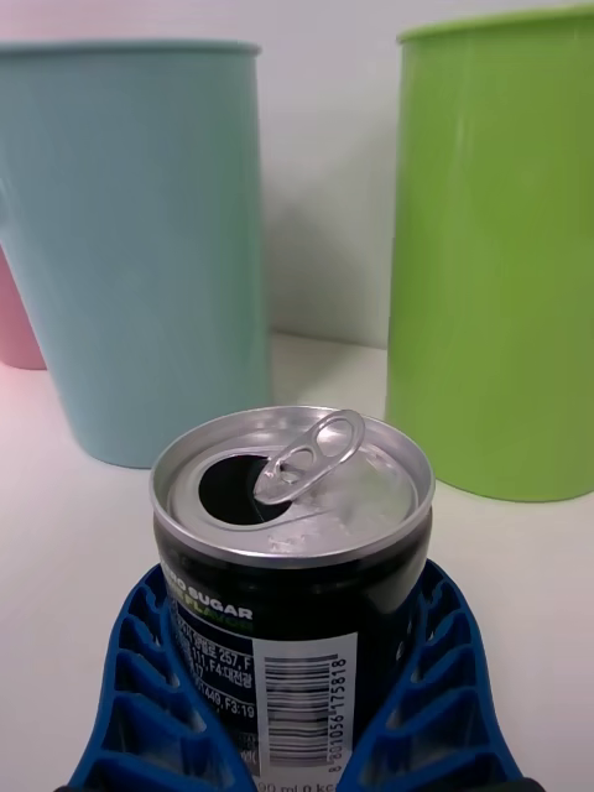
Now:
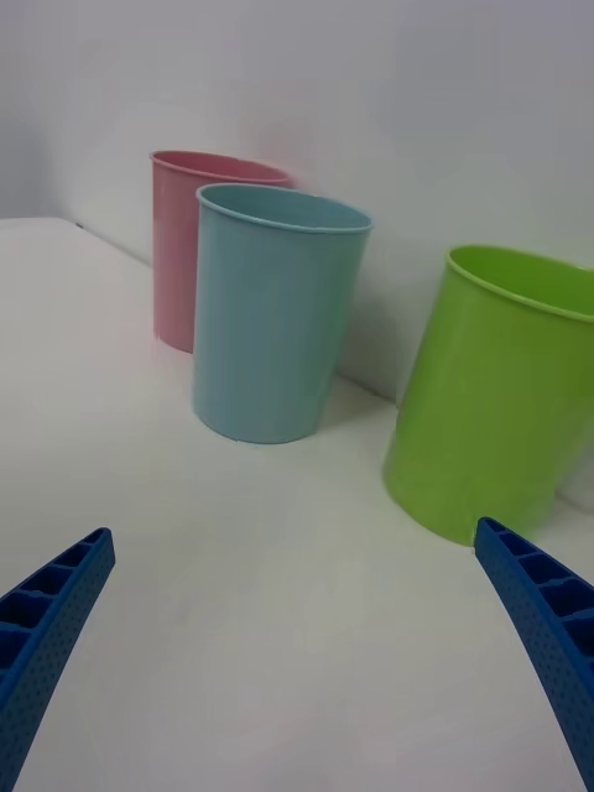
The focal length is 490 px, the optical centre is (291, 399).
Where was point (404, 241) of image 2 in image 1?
[301, 107]
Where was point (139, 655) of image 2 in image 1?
out of view
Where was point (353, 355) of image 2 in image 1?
[281, 299]
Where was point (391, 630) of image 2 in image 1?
[551, 714]
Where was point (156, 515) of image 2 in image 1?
[45, 663]
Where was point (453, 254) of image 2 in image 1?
[402, 42]
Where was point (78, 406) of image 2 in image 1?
out of view
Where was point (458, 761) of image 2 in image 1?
out of view
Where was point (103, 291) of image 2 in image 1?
out of view
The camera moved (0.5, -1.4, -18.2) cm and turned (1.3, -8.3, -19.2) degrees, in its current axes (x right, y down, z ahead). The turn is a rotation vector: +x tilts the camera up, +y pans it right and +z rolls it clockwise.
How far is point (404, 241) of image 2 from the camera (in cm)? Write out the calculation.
Same point in image 1: (301, 107)
Lens distortion: small
With the camera's turn undone = (301, 107) rotated by (-1.3, 8.3, 19.2) degrees = (467, 145)
Parallax in y = 145 − 241 = -96 px
Pixels from centre = 145 − 399 = -254 px
Depth = (focal length × move down − pixels from centre × move ahead) ÷ parallax = (490 × (-1.4) − (-254) × (-18.2)) ÷ (-96) = (-686 − 4622.8) ÷ (-96) = -5308.8 ÷ (-96) = 55.3 cm
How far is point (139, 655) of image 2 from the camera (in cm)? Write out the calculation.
Same point in image 1: out of view, so can't triangulate
Depth ≈ 30.1 cm
